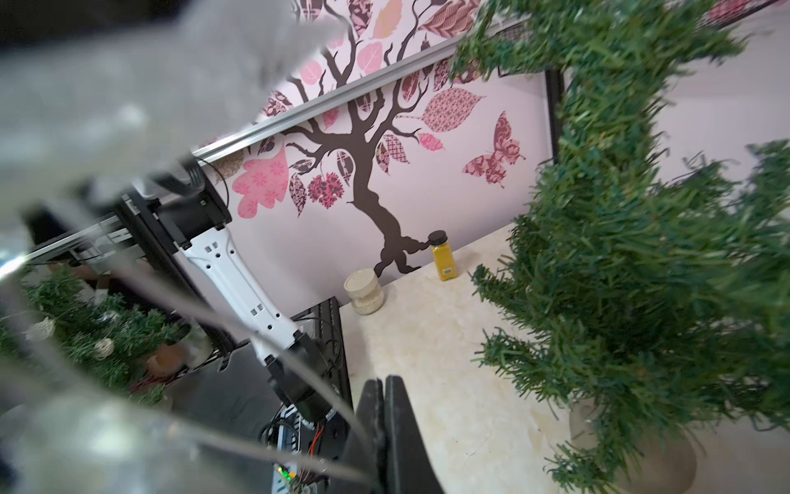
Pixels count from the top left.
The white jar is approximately 74 mm in width.
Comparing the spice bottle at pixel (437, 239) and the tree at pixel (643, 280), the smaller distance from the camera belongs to the tree.
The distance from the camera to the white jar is 631 mm.
